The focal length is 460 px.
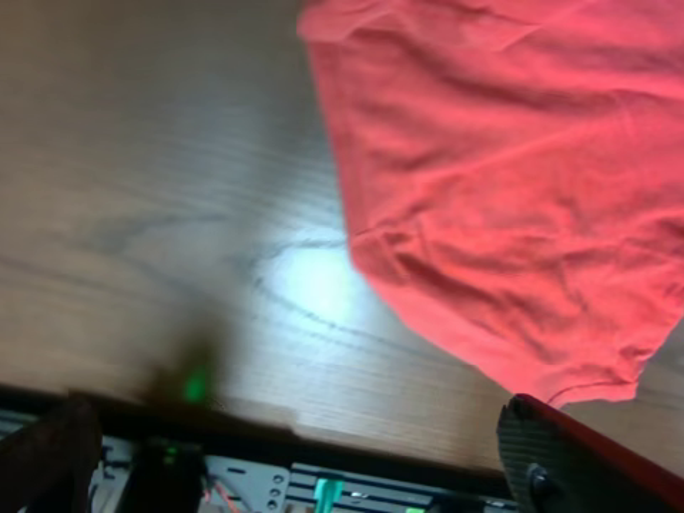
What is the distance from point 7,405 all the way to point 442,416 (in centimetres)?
35.9

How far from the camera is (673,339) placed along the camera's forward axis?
0.339m

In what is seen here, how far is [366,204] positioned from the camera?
282 mm

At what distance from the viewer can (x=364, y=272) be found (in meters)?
0.306

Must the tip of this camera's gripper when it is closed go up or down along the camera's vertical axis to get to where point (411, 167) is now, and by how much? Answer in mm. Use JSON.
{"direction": "up", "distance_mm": 85}

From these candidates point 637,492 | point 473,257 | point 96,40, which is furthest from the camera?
point 473,257

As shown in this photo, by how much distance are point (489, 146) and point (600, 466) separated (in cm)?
22.1

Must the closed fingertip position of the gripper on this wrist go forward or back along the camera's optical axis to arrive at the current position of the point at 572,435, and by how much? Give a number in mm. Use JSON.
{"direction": "back", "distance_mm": 17}

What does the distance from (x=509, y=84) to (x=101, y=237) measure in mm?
261

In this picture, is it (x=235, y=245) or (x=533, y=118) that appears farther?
(x=235, y=245)

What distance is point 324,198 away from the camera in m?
0.283

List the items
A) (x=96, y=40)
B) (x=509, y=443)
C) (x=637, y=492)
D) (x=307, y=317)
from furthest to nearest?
(x=307, y=317)
(x=96, y=40)
(x=509, y=443)
(x=637, y=492)

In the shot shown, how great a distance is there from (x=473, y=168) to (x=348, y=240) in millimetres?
85

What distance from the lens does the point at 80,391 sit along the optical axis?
0.367 m

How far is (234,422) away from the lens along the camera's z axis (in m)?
0.385

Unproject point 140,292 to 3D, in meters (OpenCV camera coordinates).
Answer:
(-0.144, 0.026, 0.317)

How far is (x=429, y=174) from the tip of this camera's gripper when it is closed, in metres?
0.203

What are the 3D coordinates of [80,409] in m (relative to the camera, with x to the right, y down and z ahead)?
(-0.051, 0.030, 0.085)

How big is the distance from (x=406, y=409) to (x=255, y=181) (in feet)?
0.723

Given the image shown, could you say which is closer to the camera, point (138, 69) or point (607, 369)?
point (138, 69)

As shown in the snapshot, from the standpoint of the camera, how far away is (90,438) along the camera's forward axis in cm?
8.8

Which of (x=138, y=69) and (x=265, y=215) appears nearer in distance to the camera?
(x=138, y=69)

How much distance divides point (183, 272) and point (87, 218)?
7.1 centimetres

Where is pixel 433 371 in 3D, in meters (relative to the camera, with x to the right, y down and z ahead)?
(0.068, 0.086, 0.355)

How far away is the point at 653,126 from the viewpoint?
26.0 centimetres

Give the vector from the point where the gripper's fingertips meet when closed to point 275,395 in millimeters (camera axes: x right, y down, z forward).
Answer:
(-44, 78, 273)

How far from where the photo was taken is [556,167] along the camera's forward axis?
0.274 meters
